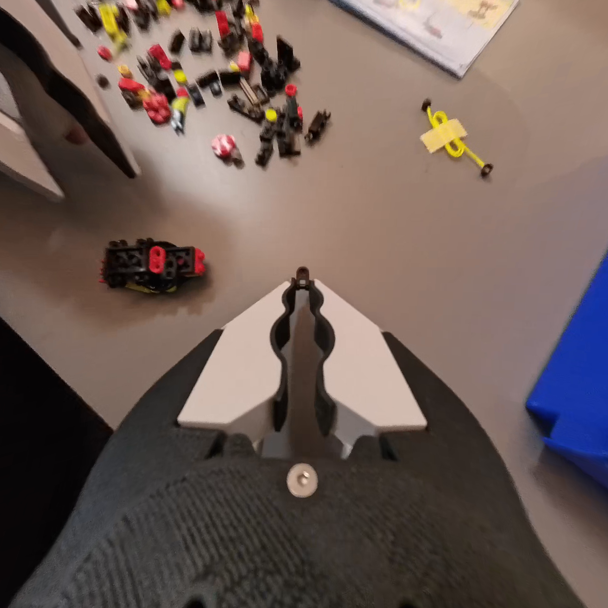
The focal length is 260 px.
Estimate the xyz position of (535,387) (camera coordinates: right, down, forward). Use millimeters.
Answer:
(144, 52, 159)

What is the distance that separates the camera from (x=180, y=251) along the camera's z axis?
15.5 centimetres

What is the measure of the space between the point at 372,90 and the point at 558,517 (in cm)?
31.0

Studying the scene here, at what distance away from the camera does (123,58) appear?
19.8cm

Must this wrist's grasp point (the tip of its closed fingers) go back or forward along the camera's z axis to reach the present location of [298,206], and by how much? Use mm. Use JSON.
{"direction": "forward", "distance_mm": 28}

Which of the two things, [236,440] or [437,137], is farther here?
[437,137]

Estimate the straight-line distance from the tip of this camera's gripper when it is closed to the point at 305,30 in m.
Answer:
0.218

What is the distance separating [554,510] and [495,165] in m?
0.227

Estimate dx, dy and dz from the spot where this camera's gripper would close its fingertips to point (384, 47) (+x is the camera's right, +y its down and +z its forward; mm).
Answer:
(66, -195, 56)

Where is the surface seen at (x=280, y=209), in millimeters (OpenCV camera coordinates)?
(-17, -66, 179)

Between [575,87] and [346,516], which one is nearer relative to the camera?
[346,516]

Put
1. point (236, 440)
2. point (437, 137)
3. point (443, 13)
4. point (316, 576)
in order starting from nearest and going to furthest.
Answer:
1. point (316, 576)
2. point (236, 440)
3. point (437, 137)
4. point (443, 13)

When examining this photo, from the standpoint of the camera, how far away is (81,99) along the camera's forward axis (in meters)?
0.130

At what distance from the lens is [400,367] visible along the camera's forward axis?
3.13 inches

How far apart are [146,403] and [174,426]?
0.012 m

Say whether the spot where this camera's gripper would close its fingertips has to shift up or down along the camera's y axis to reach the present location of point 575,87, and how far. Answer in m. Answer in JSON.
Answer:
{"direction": "up", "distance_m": 0.160}

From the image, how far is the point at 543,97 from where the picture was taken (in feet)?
0.667

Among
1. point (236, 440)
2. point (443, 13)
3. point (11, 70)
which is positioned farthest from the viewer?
point (443, 13)

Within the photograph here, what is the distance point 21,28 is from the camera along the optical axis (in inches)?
4.63

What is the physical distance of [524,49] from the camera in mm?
212

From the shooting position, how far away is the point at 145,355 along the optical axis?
6.22 inches

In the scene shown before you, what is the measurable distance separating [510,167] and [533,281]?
8.8 cm

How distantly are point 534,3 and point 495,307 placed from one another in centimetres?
27.7

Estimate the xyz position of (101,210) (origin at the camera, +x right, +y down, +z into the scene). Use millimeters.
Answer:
(-139, -64, 175)

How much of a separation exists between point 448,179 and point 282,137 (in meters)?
0.126

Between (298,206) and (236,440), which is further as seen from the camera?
(298,206)

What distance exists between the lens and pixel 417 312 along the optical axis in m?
0.169
